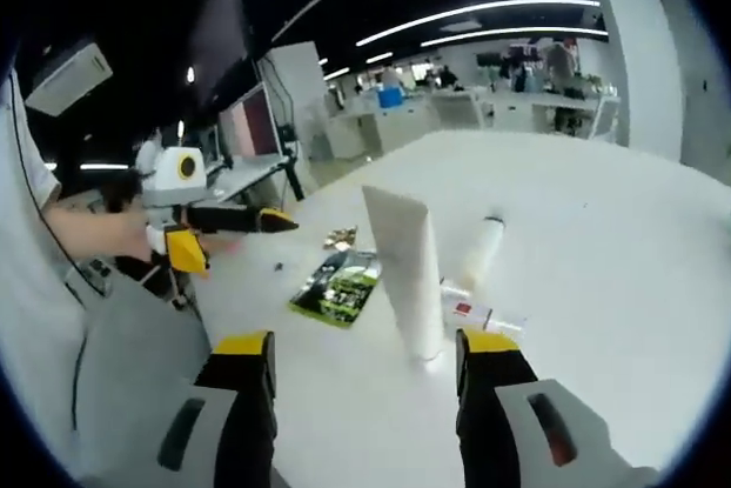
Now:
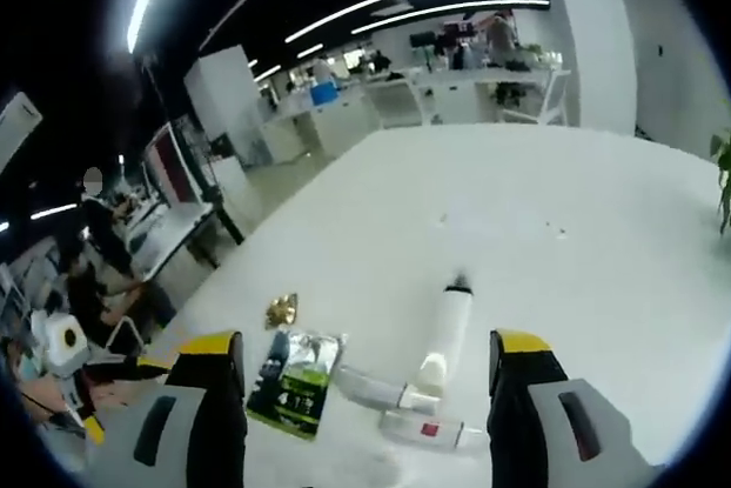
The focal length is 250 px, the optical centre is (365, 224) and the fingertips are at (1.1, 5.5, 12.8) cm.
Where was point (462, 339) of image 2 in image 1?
[494, 252]
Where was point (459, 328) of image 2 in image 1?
[492, 244]
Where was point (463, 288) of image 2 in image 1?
[498, 219]
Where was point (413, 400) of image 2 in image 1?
[447, 291]
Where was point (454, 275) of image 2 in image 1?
[490, 211]
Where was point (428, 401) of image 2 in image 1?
[461, 294]
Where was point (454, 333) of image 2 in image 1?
[487, 243]
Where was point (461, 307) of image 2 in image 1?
[495, 230]
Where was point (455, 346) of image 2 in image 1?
[487, 251]
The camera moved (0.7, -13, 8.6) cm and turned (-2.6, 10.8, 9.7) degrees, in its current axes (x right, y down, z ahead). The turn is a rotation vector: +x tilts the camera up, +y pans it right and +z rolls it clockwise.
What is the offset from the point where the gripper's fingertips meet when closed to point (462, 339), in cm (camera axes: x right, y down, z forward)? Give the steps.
Same point in image 1: (494, 252)
Lens distortion: too large to triangulate
Depth by eye ≈ 24.3 cm
Right of the camera ≈ 10.8 cm
Down from the camera ≈ 12.8 cm
Offset = (right, down, depth) − fingertips = (10.8, 12.8, 24.3) − (1.1, 5.5, 12.8) = (9.7, 7.3, 11.5) cm
Between the fingers? no
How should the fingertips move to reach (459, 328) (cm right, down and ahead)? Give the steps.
Same point in image 1: (492, 244)
Lens distortion: too large to triangulate
Depth by eye ≈ 24.8 cm
Right of the camera ≈ 10.4 cm
Down from the camera ≈ 11.5 cm
Offset = (right, down, depth) − fingertips = (10.4, 11.5, 24.8) − (1.1, 5.5, 12.8) = (9.3, 6.0, 12.0) cm
Between the fingers? no
